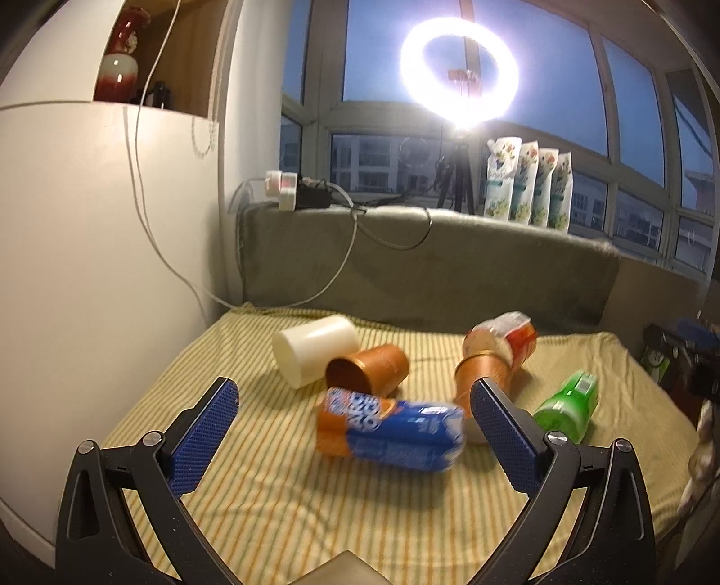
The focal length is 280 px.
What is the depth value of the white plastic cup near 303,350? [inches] 11.8 inches
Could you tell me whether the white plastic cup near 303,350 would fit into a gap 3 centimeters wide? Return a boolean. false
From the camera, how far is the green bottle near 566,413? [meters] 0.189 meters
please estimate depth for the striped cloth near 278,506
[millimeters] 174 millimeters
